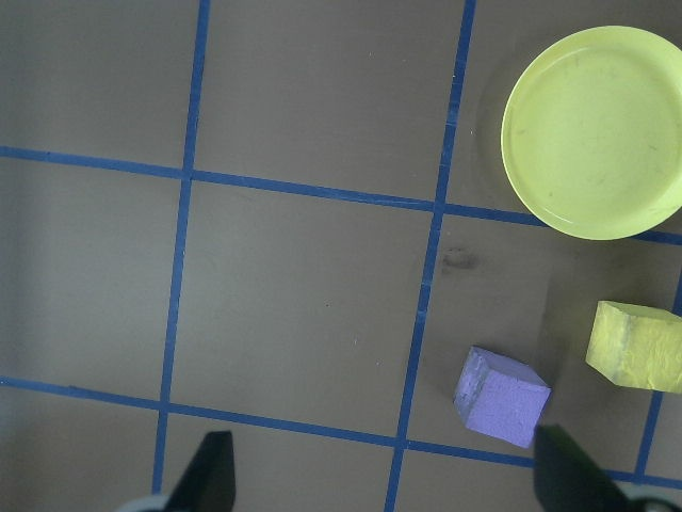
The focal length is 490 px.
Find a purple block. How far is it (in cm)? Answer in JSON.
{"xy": [502, 397], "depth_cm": 41.9}
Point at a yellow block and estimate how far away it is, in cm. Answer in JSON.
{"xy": [637, 347], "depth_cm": 41.2}
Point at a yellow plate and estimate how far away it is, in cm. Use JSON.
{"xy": [596, 129], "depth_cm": 44.6}
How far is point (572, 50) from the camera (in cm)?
43.5
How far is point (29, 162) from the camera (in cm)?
48.4
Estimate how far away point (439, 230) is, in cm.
46.9
